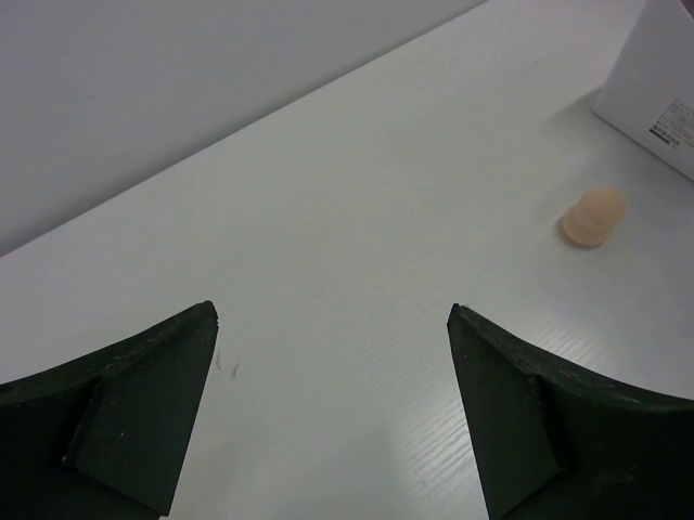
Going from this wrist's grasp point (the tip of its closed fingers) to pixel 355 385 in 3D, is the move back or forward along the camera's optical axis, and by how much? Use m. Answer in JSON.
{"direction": "forward", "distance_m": 0.171}

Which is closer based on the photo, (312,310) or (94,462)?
(94,462)

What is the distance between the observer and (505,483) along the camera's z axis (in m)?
0.10

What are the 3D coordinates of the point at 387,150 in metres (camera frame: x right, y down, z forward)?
(0.037, -0.113, 0.434)

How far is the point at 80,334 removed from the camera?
1.157ft

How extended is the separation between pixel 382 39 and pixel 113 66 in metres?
0.29

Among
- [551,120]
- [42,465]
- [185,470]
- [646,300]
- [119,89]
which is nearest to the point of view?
[42,465]

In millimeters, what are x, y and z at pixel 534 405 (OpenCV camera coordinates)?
(36, 28, 83)

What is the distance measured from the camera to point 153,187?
424 mm

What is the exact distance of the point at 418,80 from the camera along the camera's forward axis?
1.583 feet

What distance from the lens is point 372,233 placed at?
15.20 inches

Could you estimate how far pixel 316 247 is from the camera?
38.2 cm

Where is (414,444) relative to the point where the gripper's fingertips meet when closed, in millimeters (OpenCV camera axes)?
(52, 111, 148)

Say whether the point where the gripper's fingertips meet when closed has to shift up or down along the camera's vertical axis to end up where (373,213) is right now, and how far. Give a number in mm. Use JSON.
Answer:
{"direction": "up", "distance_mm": 62}

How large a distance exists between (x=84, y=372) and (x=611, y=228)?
0.38m

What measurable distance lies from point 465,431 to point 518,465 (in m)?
0.23

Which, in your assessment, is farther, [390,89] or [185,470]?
[390,89]

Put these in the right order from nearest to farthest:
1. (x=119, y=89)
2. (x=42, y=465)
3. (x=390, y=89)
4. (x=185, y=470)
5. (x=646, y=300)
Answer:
(x=42, y=465)
(x=185, y=470)
(x=646, y=300)
(x=119, y=89)
(x=390, y=89)

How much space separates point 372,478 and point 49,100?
15.17 inches

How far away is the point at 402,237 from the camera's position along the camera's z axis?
1.253 ft

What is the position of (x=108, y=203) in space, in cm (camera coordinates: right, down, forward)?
(-24.0, -5.7, 41.8)

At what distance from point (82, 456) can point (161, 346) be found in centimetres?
3.4

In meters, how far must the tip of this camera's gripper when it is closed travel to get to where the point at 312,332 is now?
0.20

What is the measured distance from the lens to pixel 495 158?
0.42 m

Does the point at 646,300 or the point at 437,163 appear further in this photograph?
the point at 437,163

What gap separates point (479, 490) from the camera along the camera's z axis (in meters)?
0.28

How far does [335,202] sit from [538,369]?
332 mm
